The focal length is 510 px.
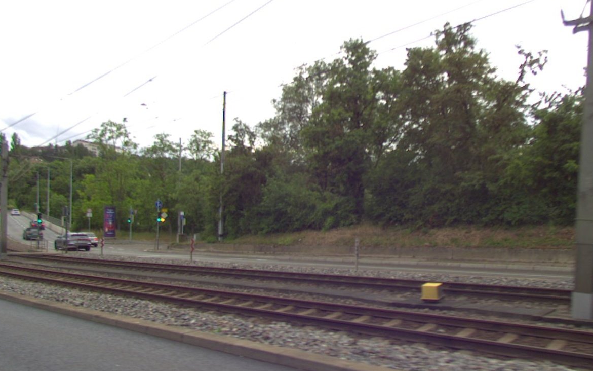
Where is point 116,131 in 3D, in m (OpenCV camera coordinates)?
(-24.68, -7.17, 71.57)

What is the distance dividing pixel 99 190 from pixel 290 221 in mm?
44250

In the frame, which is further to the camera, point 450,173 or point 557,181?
point 450,173

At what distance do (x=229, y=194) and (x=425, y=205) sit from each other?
55.3 feet

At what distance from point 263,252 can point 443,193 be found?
13360 millimetres

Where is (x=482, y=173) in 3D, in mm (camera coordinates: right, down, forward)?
(9169, -594, 24621)

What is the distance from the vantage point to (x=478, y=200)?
24.1m

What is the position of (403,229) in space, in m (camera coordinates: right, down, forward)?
(5.89, 2.33, 27.36)

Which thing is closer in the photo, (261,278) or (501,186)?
(261,278)

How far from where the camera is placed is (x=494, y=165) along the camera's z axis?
25364mm

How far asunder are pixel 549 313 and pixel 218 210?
33470mm

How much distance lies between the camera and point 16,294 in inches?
549

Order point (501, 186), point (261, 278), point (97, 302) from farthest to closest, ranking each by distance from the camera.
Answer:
point (501, 186) > point (261, 278) > point (97, 302)

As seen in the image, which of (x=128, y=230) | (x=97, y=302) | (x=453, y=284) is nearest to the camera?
(x=97, y=302)

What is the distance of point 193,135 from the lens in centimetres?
6881

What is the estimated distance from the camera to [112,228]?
6446cm

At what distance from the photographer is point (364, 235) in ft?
94.6

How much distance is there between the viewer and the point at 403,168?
27409mm

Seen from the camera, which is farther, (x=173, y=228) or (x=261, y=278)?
(x=173, y=228)

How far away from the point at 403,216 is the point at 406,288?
16507 mm

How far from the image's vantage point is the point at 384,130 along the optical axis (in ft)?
99.2

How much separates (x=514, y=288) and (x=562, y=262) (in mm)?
9299

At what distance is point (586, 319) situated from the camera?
7575 millimetres
